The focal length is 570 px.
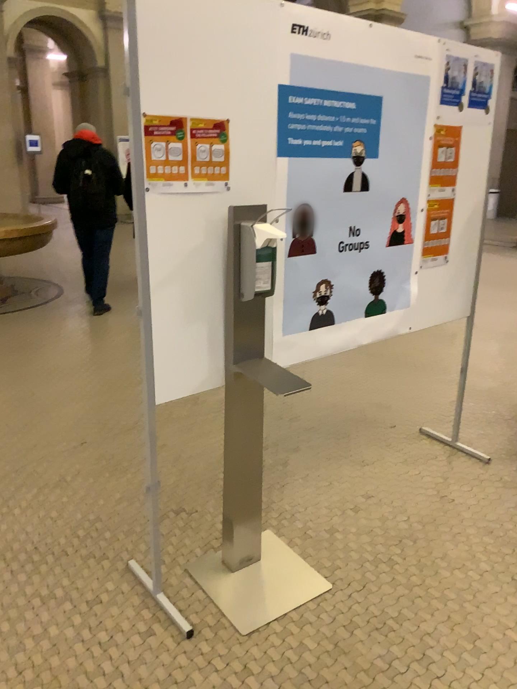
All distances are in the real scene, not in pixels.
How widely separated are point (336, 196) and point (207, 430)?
1653 millimetres

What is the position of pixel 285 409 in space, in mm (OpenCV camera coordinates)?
(171, 441, 3492)

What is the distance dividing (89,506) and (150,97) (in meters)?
1.75

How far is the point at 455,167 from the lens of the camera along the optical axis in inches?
99.7

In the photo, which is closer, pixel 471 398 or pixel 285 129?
pixel 285 129

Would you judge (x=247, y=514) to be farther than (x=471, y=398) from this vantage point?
No

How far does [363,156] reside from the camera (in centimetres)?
212

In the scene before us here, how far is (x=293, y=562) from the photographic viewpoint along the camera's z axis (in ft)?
7.17

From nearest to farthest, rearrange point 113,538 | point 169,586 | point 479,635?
point 479,635 < point 169,586 < point 113,538

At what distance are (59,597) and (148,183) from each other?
1.45m

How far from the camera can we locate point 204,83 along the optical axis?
5.39 ft

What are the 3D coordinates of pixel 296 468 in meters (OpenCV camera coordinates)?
(0.19, 0.66, 2.86)

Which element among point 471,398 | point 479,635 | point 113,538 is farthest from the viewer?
point 471,398

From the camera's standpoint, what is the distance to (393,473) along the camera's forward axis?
2814 mm

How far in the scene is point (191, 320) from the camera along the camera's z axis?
5.95 feet

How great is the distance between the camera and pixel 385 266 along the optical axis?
2367 millimetres

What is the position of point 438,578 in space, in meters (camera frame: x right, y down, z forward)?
(0.67, 0.89, 2.12)

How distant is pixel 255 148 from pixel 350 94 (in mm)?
464

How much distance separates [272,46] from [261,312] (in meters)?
0.84

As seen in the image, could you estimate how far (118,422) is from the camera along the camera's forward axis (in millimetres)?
3303

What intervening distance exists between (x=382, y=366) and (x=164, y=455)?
75.3 inches

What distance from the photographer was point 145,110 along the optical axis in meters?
1.55

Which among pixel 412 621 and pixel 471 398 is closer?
pixel 412 621
